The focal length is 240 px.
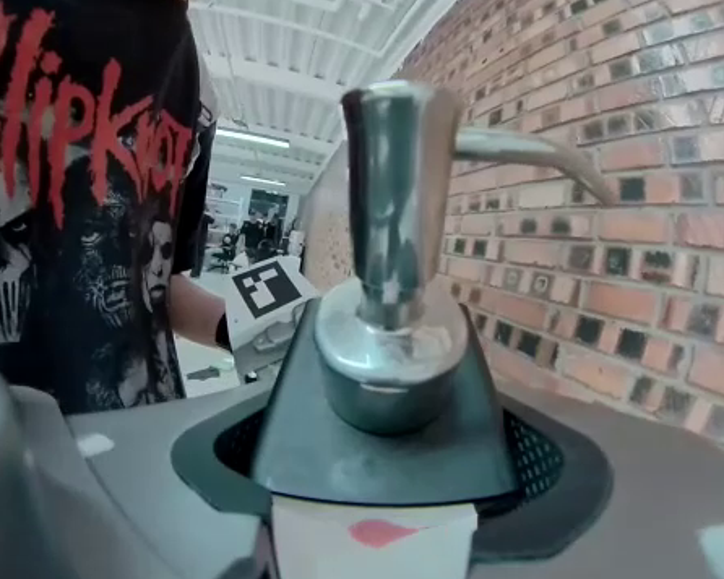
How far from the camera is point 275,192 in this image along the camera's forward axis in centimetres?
478.0

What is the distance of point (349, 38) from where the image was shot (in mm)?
1484

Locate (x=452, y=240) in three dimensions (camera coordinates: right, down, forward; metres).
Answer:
(0.265, -0.142, 0.684)

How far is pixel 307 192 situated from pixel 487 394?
17.098ft

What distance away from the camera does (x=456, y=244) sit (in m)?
0.66

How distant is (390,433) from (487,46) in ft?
3.59

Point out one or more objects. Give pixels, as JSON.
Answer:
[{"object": "brick wall", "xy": [716, 177]}, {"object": "white label", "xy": [370, 568]}]

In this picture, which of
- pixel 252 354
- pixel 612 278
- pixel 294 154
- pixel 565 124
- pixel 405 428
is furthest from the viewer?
pixel 294 154

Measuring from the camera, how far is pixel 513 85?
457 millimetres

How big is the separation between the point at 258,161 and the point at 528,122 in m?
5.02

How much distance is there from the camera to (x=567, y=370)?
0.33m

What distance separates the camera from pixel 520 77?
0.43 meters

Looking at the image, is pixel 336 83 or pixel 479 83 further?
pixel 336 83

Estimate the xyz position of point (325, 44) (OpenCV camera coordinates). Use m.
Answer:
(-0.411, -2.219, 1.624)

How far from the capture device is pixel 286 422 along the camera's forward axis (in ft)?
0.23

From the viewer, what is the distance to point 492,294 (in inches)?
20.27

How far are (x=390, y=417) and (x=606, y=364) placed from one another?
414 mm

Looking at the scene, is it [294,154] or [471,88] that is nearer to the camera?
[471,88]
